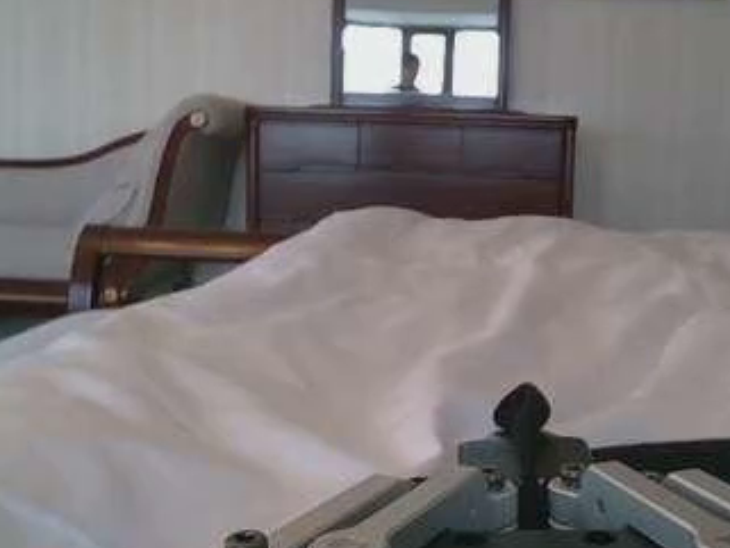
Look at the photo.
From the viewpoint of this photo, the point at (214, 324) is 2.0 feet away.
Between the point at (87, 217) and the point at (278, 490), the nearer to the camera turns out to be the point at (278, 490).
The camera's distance to the point at (67, 278) comes out to 9.9 feet.
Looking at the point at (487, 274) and the point at (32, 67), what sits nearer the lens is the point at (487, 274).
The z-distance from the camera to the point at (19, 71) is 12.4 feet.
